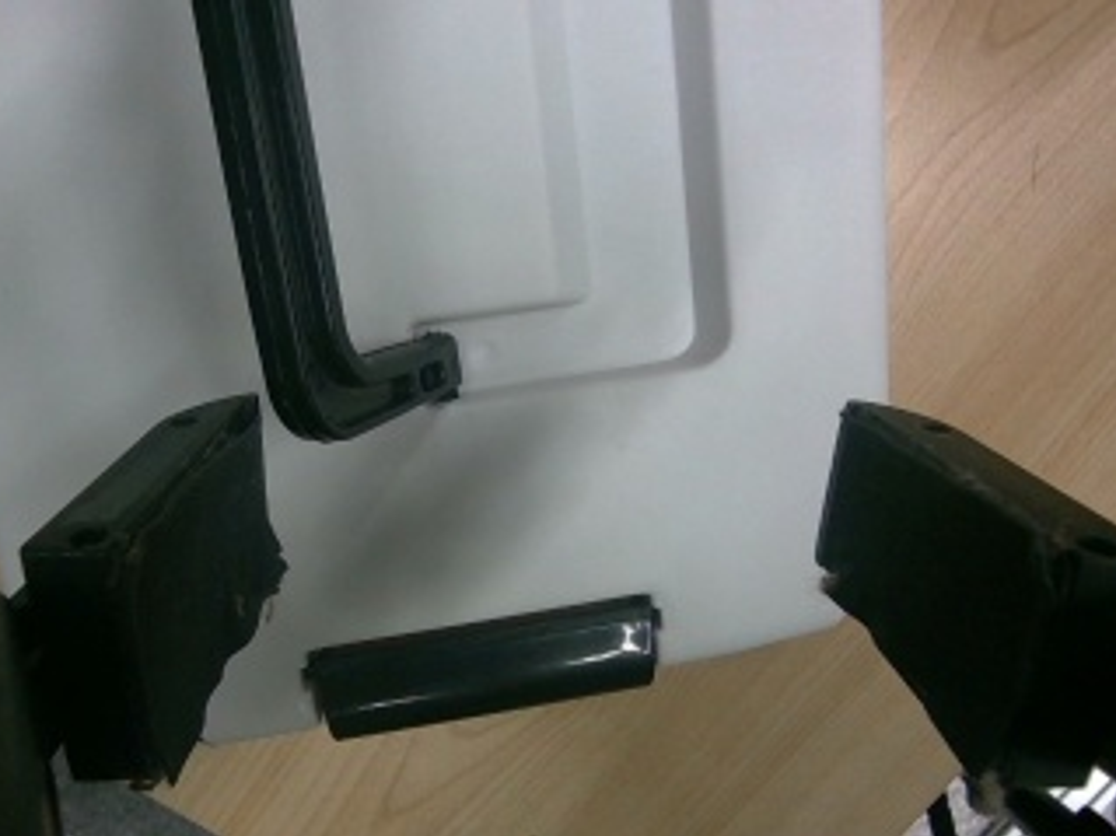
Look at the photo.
Question: Next: overall length of the black clip located at (488, 666). Give it in meters.
Answer: 0.07 metres

Question: Can you estimate how wide the black clip located at (488, 666) actually is in meters?
Answer: 0.02 metres

Question: Work out whether the black handle located at (285, 225) or the black clip located at (488, 666) is the more distant one.
Answer: the black clip

